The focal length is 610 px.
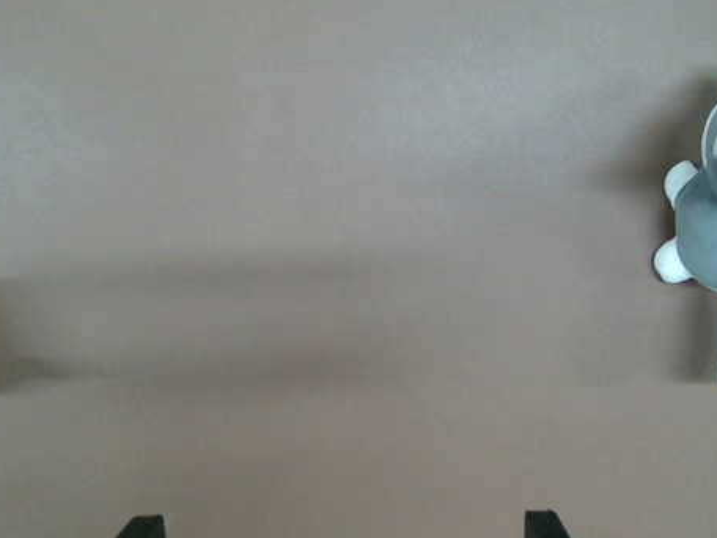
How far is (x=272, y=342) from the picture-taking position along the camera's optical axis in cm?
60.9

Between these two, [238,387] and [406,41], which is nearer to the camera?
[406,41]

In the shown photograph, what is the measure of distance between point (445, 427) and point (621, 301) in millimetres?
214

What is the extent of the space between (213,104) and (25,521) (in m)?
0.489

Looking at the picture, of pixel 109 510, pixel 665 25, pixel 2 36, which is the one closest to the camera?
pixel 665 25

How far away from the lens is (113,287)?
611 millimetres

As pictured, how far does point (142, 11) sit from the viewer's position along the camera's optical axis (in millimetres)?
570

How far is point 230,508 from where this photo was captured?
0.640 meters

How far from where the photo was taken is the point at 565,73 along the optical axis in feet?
1.811

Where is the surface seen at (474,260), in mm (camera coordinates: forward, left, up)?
(583, -112, 8)

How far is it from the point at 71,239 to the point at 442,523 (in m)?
0.474

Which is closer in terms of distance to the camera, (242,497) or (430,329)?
(430,329)

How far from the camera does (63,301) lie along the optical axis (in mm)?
617

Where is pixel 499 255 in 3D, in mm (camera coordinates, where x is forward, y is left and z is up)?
(581, -135, 12)

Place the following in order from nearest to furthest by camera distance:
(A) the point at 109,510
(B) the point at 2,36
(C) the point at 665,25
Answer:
(C) the point at 665,25
(B) the point at 2,36
(A) the point at 109,510

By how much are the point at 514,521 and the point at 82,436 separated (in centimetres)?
46.3

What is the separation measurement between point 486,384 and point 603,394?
0.118 meters

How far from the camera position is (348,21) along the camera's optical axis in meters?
0.559

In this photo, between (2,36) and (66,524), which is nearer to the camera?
(2,36)

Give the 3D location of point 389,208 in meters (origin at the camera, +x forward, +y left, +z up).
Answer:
(0.581, -0.030, 0.057)

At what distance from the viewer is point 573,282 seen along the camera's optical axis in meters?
0.580

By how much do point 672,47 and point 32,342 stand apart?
0.676 m

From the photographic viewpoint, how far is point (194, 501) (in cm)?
64.2
